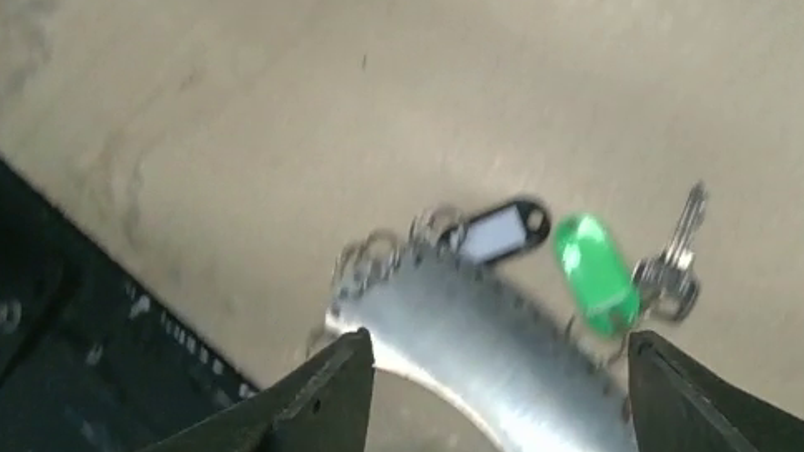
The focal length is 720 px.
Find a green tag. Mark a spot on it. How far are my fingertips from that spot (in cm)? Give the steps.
Where the fingertips would meet: at (498, 387), depth ≈ 14.6 cm
Green tag: at (597, 271), depth ≈ 27.6 cm
Ahead = object depth - fingertip depth = 27.6 - 14.6 = 13.0 cm
Right of the fingertips ≈ 3.6 cm
Down from the fingertips ≈ -1.2 cm
Straight-line distance = sqrt(ahead^2 + right^2 + down^2) = sqrt(13.0^2 + 3.6^2 + (-1.2)^2) = 13.5 cm
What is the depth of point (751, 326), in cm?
26.0
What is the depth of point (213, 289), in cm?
32.9
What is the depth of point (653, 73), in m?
0.289
